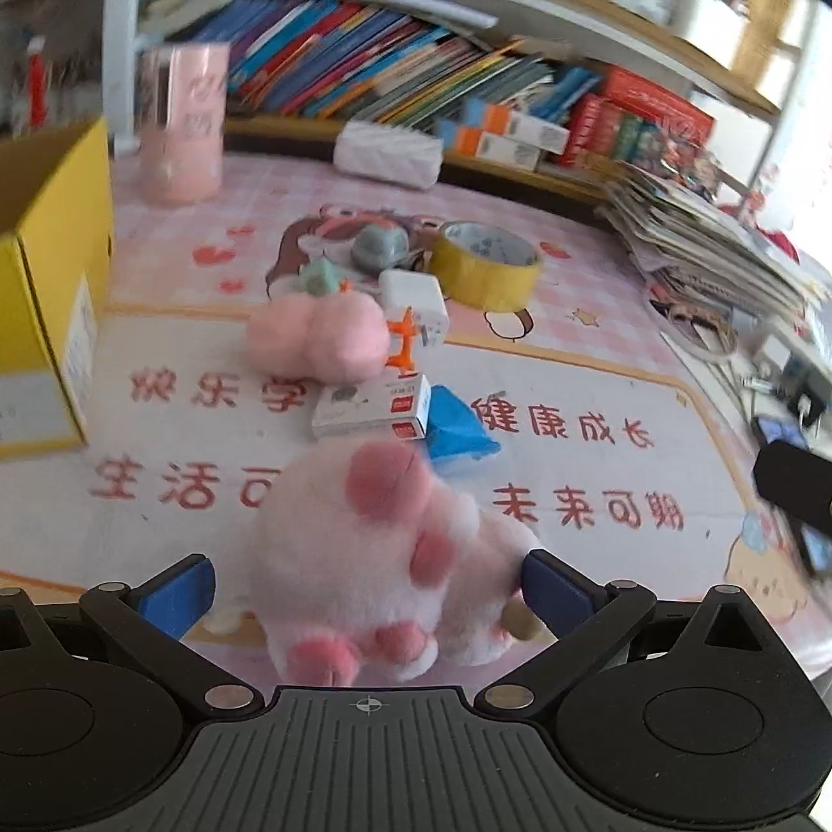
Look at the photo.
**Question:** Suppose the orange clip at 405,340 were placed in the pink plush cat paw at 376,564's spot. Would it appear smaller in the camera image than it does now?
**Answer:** No.

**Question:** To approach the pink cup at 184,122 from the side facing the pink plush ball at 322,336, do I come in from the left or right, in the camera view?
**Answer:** Right.

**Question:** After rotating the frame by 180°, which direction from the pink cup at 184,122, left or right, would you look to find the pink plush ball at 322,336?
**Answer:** Left.

